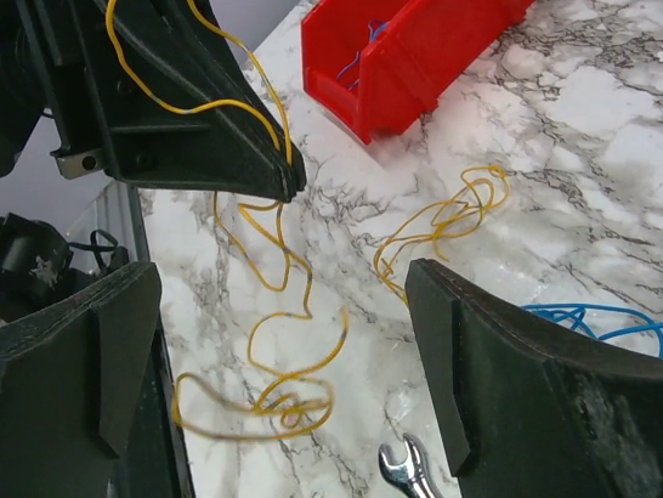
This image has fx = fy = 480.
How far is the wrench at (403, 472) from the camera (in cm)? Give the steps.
Actual span ≈ 2.3 cm
Edges: (386, 479), (428, 464)
Span in the image = √((428 - 386)² + (479 - 464)²) = 45 px
Depth = focal length · actual span / span in the image = 480 · 2.3 / 45 = 24.5 cm
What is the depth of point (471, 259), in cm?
27.8
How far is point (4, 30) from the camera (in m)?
0.23
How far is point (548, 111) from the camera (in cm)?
29.6
